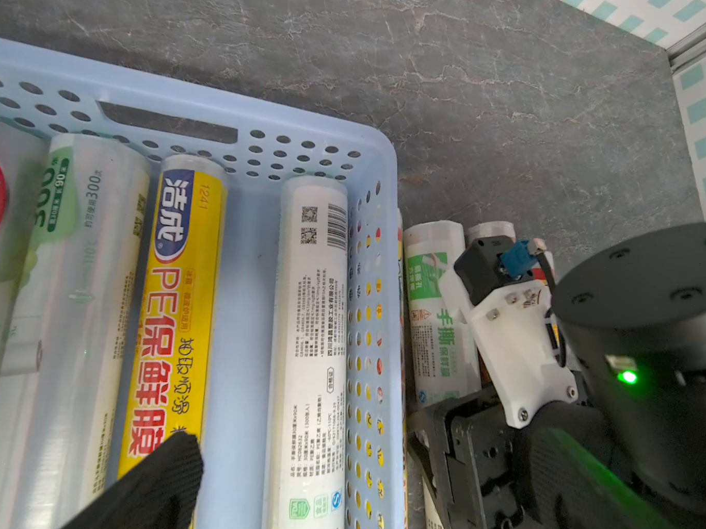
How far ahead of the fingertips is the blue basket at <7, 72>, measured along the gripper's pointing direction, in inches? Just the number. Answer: 4.4
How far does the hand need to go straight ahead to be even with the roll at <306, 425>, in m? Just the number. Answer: 0.074
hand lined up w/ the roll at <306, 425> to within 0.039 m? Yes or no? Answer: No
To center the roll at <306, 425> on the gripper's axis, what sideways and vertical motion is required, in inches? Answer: 1.2 left and 3.2 down
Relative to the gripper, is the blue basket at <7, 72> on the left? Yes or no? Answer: Yes
